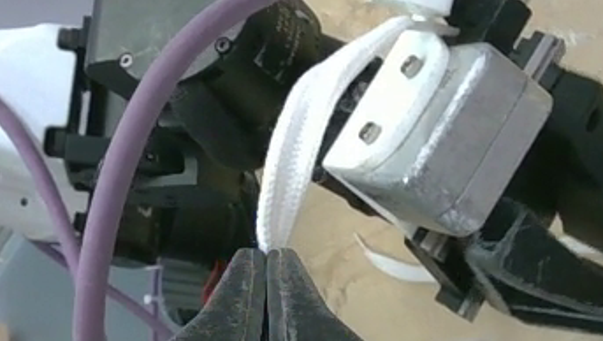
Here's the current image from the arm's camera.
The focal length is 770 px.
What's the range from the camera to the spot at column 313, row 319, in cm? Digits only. 10.4
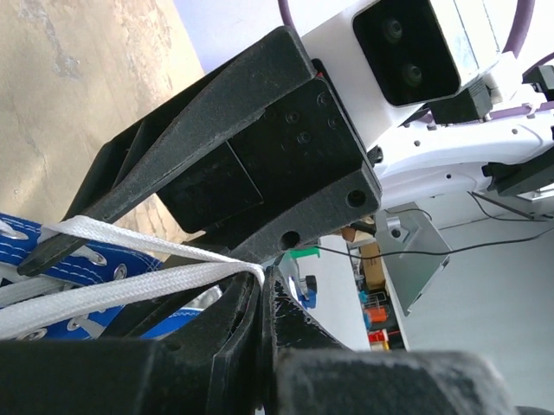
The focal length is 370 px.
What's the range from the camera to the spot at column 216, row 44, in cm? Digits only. 62.7
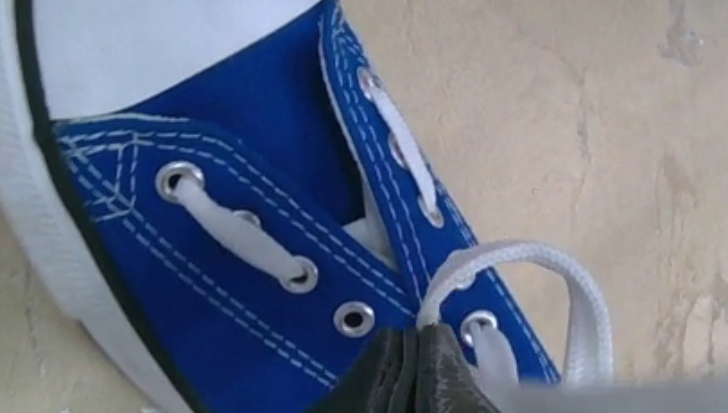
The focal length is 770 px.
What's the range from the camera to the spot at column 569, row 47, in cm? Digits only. 29.2
